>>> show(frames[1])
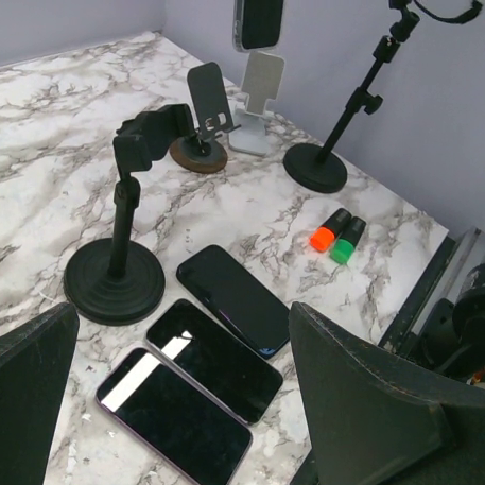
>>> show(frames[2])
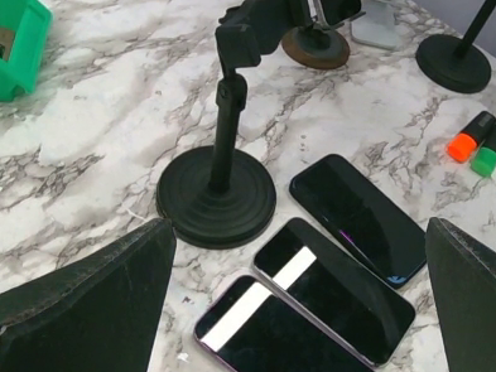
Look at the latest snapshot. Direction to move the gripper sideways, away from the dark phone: left.
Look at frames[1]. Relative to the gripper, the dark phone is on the left.
